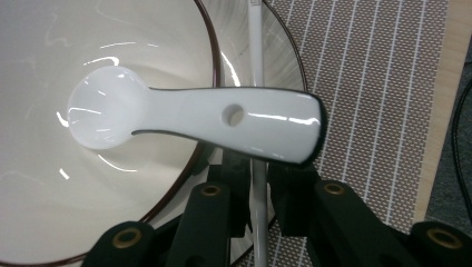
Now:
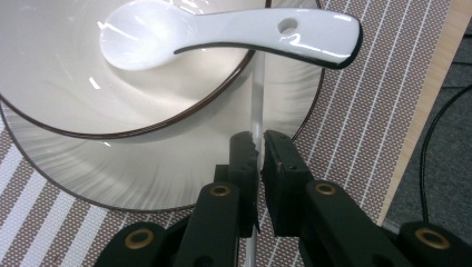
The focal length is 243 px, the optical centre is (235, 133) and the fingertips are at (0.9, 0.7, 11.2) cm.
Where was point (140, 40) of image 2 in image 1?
[105, 113]
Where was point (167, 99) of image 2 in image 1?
[147, 170]
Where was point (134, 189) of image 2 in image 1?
out of view
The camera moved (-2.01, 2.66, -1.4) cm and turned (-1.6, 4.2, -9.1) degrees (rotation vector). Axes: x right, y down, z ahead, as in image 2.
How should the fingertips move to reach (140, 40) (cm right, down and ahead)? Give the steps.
In image 1: (105, 113)
Lens distortion: small
With the camera's turn undone = (105, 113) rotated by (1.6, -4.2, 9.1) degrees = (86, 82)
Parallax in x = 86 − 140 = -54 px
Pixels from centre = 86 − 235 = -149 px
Depth = (focal length × move right − pixels from centre × move ahead) / parallax = (243 × (-2.01) − (-149) × (-1.4)) / (-54) = (-488.43 − 208.6) / (-54) = -697.03 / (-54) = 12.9 cm
Right of the camera = (x − centre x) × depth / focal length = (140 − 235) × 12.9 / 243 = -5.0 cm
Down from the camera = (y − centre y) × depth / focal length = (40 − 133) × 12.9 / 243 = -4.9 cm
Offset = (right, down, depth) − fingertips = (-5.0, -4.9, 12.9) − (0.9, 0.7, 11.2) = (-5.9, -5.6, 1.7) cm
Would the fingertips close on that exact spot? no
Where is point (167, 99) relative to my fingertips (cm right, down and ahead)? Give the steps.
In image 1: (147, 170)
Lens distortion: small
With the camera's turn undone = (147, 170) rotated by (1.6, -4.2, 9.1) degrees = (122, 148)
Parallax in y = 148 − 99 = 49 px
Pixels from centre = 148 − 133 = 15 px
Depth = (focal length × move down − pixels from centre × move ahead) / parallax = (243 × 2.66 − 15 × (-1.4)) / 49 = (646.38 − (-21)) / 49 = 667.38 / 49 = 13.6 cm
Right of the camera = (x − centre x) × depth / focal length = (167 − 235) × 13.6 / 243 = -3.8 cm
Down from the camera = (y − centre y) × depth / focal length = (99 − 133) × 13.6 / 243 = -1.9 cm
Offset = (right, down, depth) − fingertips = (-3.8, -1.9, 13.6) − (0.9, 0.7, 11.2) = (-4.7, -2.6, 2.4) cm
Would the fingertips close on that exact spot? no
